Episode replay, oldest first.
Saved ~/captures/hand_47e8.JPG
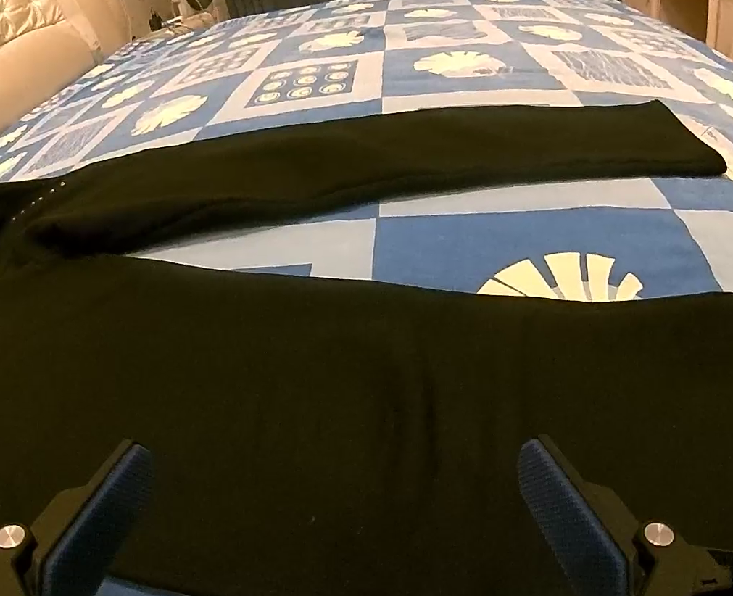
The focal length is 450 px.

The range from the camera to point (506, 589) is 13 centimetres.
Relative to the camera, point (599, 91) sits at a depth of 44 centimetres.
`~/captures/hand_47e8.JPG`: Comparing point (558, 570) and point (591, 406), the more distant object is point (591, 406).
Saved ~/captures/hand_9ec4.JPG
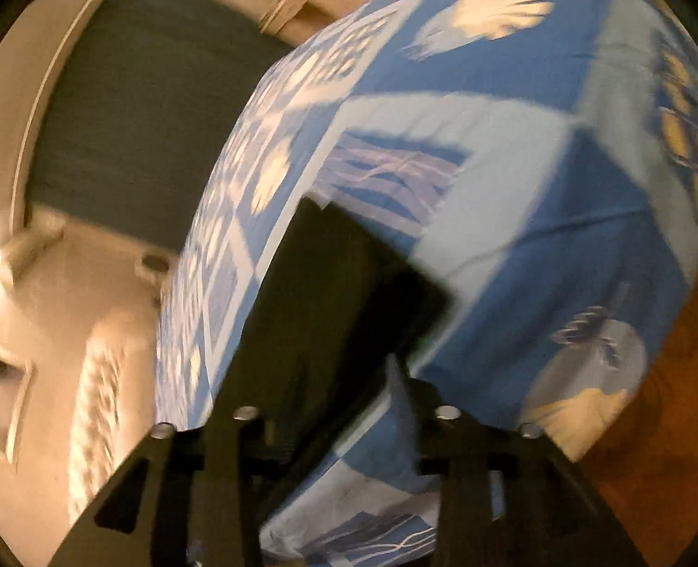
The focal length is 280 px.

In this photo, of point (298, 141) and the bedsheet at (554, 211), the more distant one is point (298, 141).
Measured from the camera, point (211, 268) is 60 centimetres away.
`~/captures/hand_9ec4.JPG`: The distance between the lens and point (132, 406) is 113 centimetres.
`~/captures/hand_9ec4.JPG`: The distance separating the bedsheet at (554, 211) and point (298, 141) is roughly 35 centimetres.
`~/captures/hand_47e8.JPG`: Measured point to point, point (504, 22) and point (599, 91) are 44 centimetres apart.
